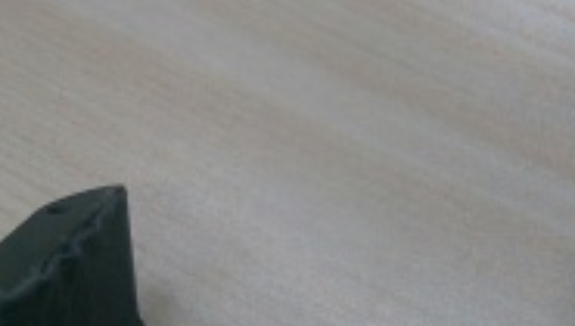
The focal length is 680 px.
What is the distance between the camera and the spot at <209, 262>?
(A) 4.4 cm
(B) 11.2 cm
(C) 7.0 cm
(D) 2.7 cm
(B)

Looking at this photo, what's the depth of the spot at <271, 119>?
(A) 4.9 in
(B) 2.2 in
(A)

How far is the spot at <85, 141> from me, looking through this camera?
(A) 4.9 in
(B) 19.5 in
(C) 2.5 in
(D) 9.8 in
(A)

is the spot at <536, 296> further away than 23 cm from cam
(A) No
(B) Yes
(A)

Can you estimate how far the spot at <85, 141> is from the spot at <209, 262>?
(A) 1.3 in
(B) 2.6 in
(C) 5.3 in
(A)

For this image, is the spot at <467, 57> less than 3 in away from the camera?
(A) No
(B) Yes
(A)

